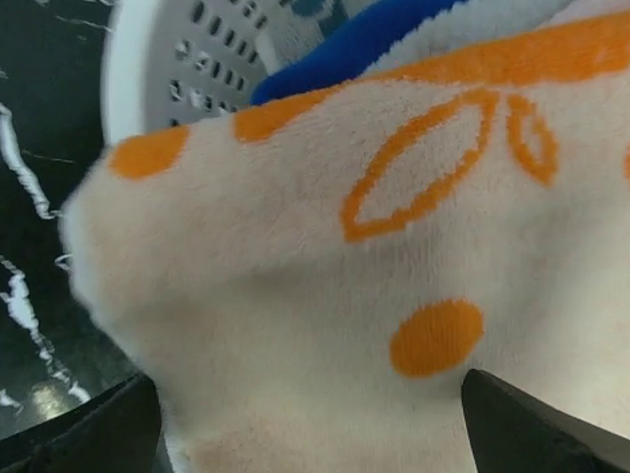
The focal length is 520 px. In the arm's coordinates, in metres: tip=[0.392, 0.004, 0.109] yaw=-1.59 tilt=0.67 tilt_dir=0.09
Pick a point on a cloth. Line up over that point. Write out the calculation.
Cloth: at (296, 28)
Where the gripper would land: (312, 383)
Offset right in the image ≈ -0.010 m
Offset up in the image ≈ 0.111 m
Image right, in the arm's axes = (cos(yaw), sin(yaw)) = (cos(-1.59), sin(-1.59)) = (-0.019, -1.000)
Image up, in the arm's axes = (-sin(yaw), cos(yaw)) = (1.000, -0.019)
Move = offset right × image right + offset up × image up = -0.010 × (-0.019, -1.000) + 0.111 × (1.000, -0.019) = (0.111, 0.008) m
Target = tip + move = (0.392, 0.004) + (0.111, 0.008) = (0.503, 0.012) m
Distance to move = √(0.111² + 0.008²) = 0.111 m
Lined up before the move (within 0.02 m)? 0.111 ≥ 0.02, so no
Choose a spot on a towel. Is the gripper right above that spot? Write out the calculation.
Towel: at (514, 209)
Where the gripper would land: (312, 383)
Offset right in the image ≈ 0.051 m
Offset up in the image ≈ 0.049 m
Image right, in the arm's axes = (cos(yaw), sin(yaw)) = (cos(-1.59), sin(-1.59)) = (-0.019, -1.000)
Image up, in the arm's axes = (-sin(yaw), cos(yaw)) = (1.000, -0.019)
Move = offset right × image right + offset up × image up = 0.051 × (-0.019, -1.000) + 0.049 × (1.000, -0.019) = (0.048, -0.052) m
Target = tip + move = (0.392, 0.004) + (0.048, -0.052) = (0.440, -0.048) m
Distance to move = √(0.048² + (-0.052)²) = 0.071 m
Lined up (within 0.02 m)? 0.071 ≥ 0.02, so no
